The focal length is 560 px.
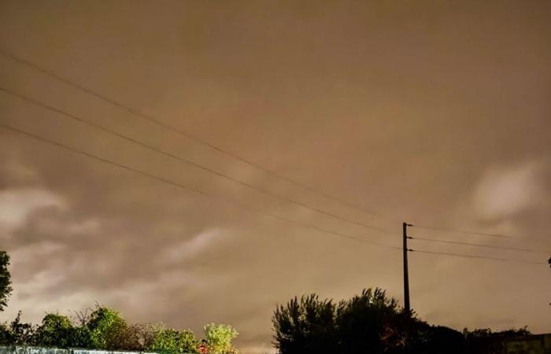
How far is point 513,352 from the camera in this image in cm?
2586

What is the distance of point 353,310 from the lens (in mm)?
32375

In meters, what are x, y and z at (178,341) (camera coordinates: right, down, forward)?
(-6.99, 11.86, 40.50)

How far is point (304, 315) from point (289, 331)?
1.39 metres

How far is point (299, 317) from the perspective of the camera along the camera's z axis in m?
36.5

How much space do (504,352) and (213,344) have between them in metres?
28.2

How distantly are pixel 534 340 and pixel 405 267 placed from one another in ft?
37.1

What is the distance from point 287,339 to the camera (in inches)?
1422

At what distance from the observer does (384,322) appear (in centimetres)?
2797

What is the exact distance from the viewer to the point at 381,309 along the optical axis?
31547 mm

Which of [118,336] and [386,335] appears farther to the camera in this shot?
[118,336]

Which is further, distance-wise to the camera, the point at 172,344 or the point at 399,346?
the point at 172,344

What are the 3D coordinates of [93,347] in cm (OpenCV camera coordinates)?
(-1157, 1082, 3575)

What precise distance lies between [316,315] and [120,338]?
13929mm

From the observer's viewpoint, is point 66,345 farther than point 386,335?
Yes

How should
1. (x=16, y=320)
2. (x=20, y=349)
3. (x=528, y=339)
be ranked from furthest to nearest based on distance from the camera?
1. (x=16, y=320)
2. (x=528, y=339)
3. (x=20, y=349)

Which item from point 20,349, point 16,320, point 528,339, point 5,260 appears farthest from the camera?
point 5,260

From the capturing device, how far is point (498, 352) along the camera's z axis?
2638cm

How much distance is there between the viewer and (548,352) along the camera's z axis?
2478cm

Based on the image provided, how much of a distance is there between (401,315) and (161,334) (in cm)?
1852

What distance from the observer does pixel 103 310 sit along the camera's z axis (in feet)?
136

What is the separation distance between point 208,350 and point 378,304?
1947 cm

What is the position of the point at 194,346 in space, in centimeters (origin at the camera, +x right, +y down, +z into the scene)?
(-610, 1282, 4256)
